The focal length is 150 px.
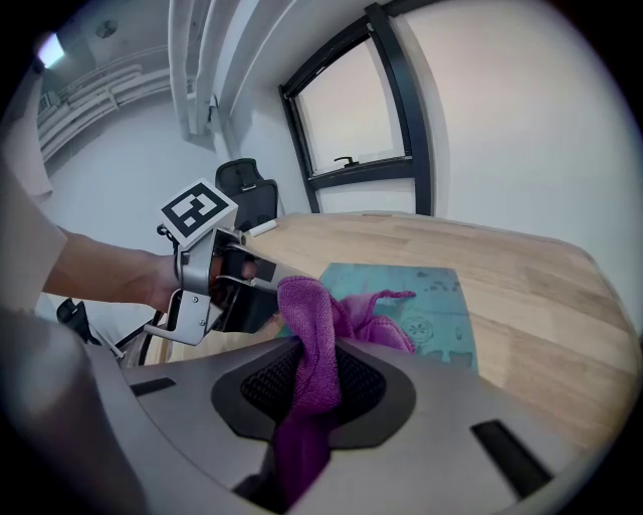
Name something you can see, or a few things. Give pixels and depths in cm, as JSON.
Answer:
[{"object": "bunched cloth", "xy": [337, 323], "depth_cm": 10.8}]

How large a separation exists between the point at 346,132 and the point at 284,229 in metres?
0.74

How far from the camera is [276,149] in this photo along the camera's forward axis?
0.97 meters

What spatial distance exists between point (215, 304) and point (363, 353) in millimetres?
132

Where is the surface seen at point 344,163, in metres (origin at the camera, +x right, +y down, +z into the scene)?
(0.155, -0.648, 0.913)

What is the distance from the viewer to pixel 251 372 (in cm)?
5.4

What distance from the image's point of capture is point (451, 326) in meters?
0.10

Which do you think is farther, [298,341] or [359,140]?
[359,140]

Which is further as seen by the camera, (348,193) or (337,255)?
(348,193)

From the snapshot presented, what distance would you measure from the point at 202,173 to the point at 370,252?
1985 millimetres

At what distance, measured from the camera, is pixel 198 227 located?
10.7cm

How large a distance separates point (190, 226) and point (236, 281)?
0.06 m

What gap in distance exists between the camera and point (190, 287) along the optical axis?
0.333ft

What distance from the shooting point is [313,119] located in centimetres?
85.2

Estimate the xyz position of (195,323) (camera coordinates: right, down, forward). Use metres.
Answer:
(-0.108, 0.054, 0.104)

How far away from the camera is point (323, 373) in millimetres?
85

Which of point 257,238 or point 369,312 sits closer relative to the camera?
point 369,312

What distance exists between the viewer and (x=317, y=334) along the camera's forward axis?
95 mm
